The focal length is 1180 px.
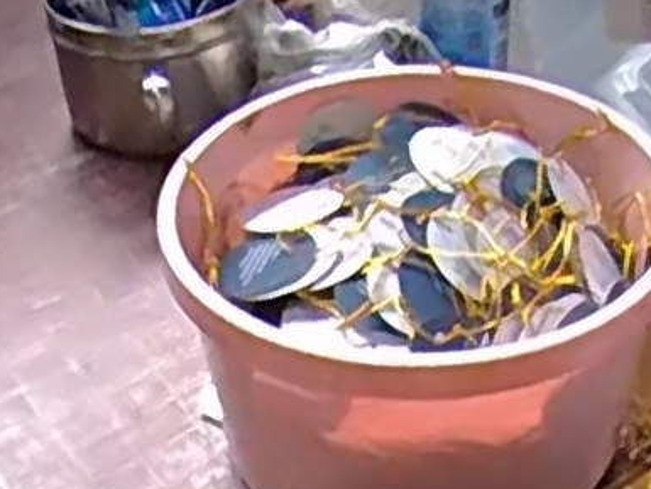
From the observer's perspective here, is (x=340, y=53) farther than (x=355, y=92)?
Yes

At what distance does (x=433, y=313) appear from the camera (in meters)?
0.48

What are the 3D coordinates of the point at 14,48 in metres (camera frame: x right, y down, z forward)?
(-0.239, -0.151, 0.943)

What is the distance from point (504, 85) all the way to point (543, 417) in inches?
7.85

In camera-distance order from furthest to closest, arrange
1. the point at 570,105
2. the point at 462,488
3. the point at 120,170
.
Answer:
the point at 120,170, the point at 570,105, the point at 462,488

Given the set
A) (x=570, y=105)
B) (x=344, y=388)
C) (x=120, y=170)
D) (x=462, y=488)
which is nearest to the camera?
(x=344, y=388)

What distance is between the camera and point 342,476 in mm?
493

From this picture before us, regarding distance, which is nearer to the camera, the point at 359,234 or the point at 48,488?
the point at 359,234

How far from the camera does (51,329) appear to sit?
0.67m

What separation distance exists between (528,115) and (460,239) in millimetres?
121

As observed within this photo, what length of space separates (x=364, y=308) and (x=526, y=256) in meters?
0.07

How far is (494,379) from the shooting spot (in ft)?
1.43

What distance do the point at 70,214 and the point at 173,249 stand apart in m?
0.29

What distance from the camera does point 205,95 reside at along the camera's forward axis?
2.624ft

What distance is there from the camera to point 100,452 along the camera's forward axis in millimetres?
586

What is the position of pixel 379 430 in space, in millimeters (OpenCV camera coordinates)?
(21, 72, 452)

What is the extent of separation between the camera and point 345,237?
513 millimetres

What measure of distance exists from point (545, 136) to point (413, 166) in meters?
0.08

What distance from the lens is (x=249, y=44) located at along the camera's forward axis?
2.619 feet

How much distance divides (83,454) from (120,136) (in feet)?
0.96

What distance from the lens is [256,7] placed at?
2.597 ft

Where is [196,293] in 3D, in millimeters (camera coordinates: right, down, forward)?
(-49, 19, 459)
